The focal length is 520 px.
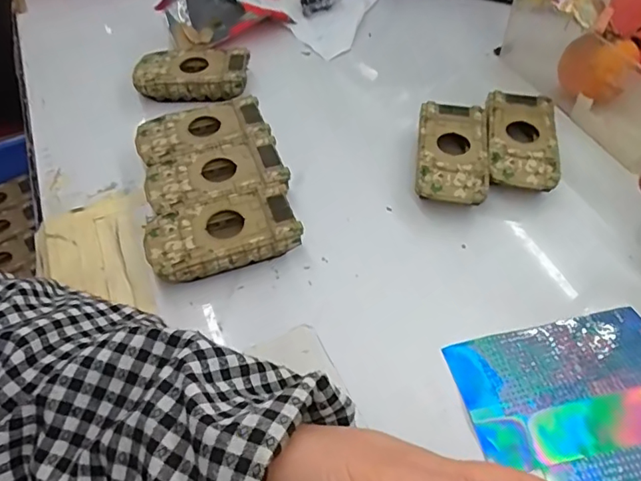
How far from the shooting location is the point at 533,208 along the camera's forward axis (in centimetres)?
37.2

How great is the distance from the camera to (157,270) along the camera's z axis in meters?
0.32

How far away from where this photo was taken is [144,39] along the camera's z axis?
58.9cm

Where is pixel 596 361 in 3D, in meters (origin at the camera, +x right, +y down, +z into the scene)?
(0.160, 0.070, 0.301)

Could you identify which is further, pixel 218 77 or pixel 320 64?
pixel 320 64

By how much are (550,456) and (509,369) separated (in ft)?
0.16

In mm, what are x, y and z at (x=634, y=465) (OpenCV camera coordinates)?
(163, 116, 268)

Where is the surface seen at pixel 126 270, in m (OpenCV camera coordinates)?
(-0.131, 0.020, 0.349)

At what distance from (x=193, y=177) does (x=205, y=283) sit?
7.9 cm

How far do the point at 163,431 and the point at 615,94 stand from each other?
398 millimetres

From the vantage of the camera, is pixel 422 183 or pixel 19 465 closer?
pixel 19 465

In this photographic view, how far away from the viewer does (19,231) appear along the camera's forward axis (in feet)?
2.11

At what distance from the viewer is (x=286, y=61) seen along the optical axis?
0.48 meters

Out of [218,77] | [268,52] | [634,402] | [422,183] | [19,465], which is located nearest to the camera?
[19,465]

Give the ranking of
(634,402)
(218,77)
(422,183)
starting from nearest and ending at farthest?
(634,402) < (422,183) < (218,77)

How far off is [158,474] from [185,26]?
43.9 cm

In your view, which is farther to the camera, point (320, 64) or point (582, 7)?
point (320, 64)

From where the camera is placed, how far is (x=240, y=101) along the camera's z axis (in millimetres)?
412

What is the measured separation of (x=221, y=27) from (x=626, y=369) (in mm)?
453

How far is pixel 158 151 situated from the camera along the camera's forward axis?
385mm

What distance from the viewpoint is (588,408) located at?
0.28 meters

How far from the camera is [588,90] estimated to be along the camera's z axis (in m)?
0.41

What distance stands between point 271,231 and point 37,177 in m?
0.21
